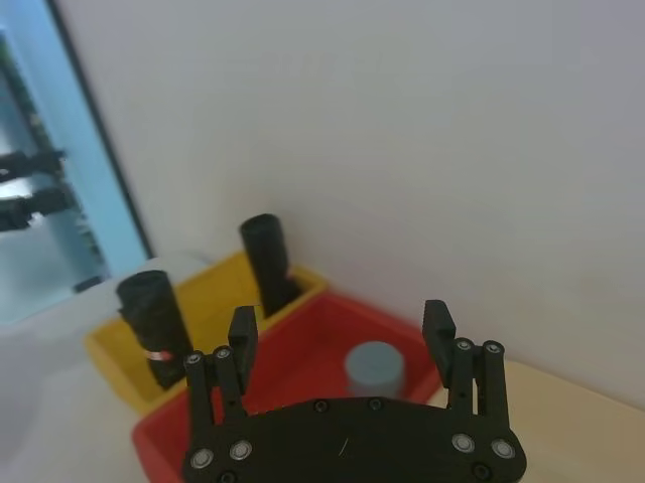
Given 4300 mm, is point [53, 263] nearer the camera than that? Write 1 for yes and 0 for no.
1

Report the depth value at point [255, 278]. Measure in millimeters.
Approximately 455 mm

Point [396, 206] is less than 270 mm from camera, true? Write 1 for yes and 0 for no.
0

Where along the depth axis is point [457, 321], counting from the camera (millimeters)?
Approximately 379 mm

